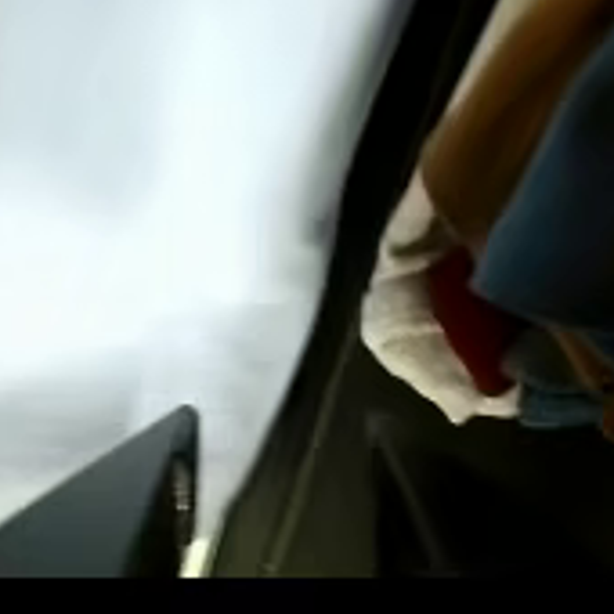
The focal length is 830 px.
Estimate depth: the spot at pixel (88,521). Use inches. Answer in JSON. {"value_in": 4.4}
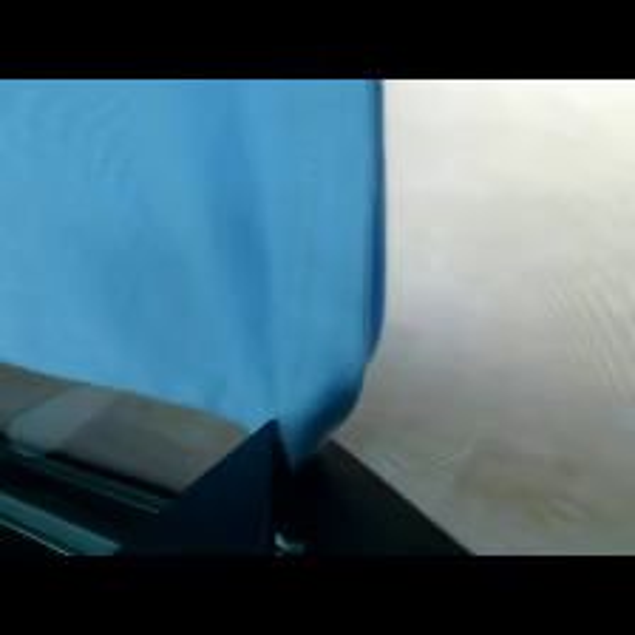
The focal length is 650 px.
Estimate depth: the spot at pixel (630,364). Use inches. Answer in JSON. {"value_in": 5.2}
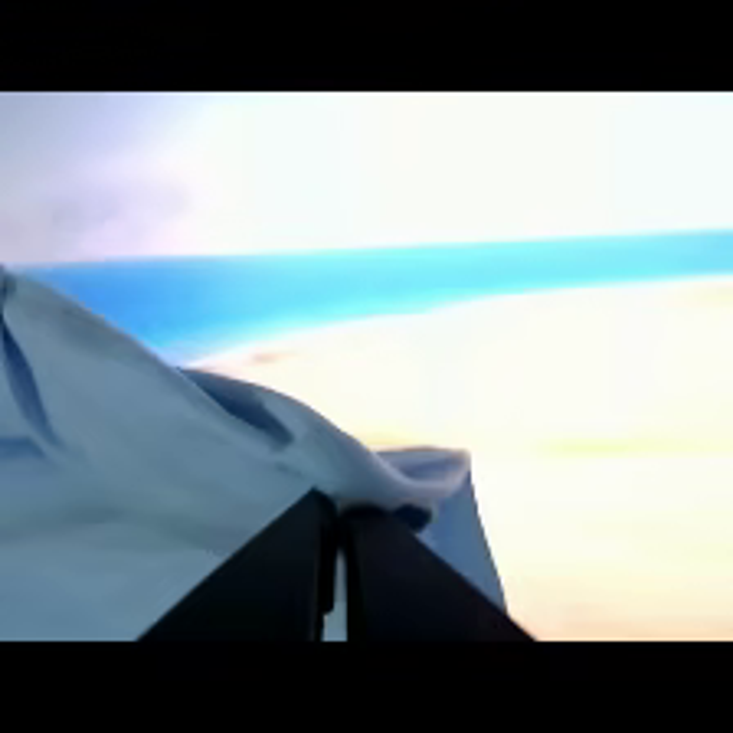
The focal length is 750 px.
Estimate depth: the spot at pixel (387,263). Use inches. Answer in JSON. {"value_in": 16.2}
